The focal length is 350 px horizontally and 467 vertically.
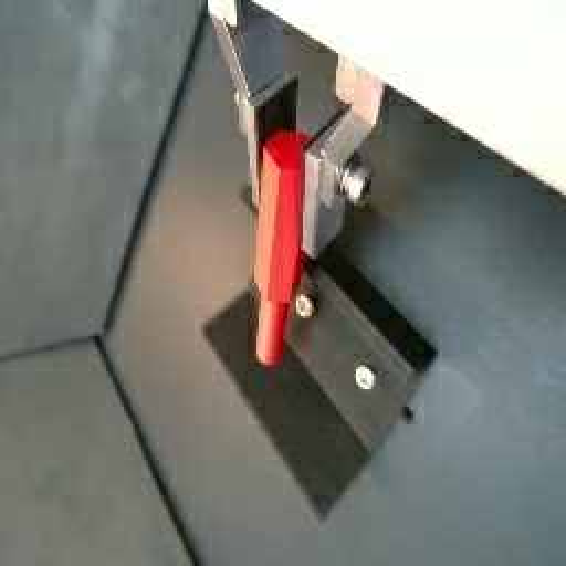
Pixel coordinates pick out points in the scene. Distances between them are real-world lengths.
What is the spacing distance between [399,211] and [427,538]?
0.448 ft

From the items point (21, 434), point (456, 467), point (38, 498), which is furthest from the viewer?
point (21, 434)

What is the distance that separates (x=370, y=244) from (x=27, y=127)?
12.48 inches

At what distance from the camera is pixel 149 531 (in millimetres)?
302

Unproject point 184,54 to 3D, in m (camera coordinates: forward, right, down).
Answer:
(0.296, -0.080, -0.148)

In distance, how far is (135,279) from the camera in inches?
13.91

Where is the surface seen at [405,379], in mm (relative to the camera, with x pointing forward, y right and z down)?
(147, 55, 31)

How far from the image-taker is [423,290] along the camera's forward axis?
0.19 metres

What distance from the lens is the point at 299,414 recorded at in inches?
8.23

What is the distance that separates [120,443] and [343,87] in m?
0.33

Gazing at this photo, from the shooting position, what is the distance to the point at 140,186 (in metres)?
0.33

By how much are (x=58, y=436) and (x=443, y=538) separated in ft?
1.15

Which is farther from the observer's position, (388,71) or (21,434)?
(21,434)

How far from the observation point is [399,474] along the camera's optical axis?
196mm

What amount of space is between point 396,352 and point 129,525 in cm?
27.8

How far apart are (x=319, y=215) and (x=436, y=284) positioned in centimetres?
9.3

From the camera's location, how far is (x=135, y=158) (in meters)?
0.32

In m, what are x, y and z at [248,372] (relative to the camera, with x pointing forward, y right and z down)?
(0.222, -0.018, 0.043)

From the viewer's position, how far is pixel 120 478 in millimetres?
323

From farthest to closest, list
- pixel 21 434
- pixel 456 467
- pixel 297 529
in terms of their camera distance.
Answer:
pixel 21 434 > pixel 297 529 > pixel 456 467

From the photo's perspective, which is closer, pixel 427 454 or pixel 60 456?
pixel 427 454

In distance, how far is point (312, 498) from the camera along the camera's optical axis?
0.612ft

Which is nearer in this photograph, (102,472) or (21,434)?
(102,472)
